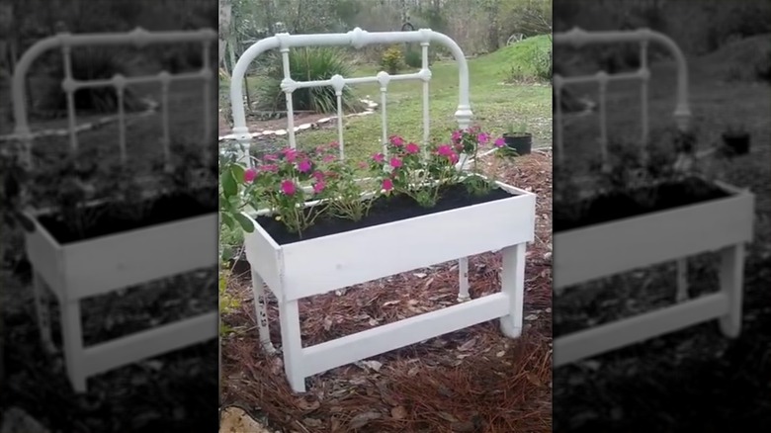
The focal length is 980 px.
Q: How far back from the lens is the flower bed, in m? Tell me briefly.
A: In camera coordinates, the flower bed has a depth of 4.31 m.
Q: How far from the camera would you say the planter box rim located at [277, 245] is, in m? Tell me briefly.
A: From the lens, the planter box rim located at [277, 245] is about 4.17 m away.
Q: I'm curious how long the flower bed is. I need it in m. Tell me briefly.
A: Physically, the flower bed is about 1.26 m in length.
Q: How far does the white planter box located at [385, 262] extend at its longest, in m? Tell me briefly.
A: End to end, the white planter box located at [385, 262] spans about 1.26 m.
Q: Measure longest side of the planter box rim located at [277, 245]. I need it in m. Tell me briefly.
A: Physically, the planter box rim located at [277, 245] is about 1.27 m in length.
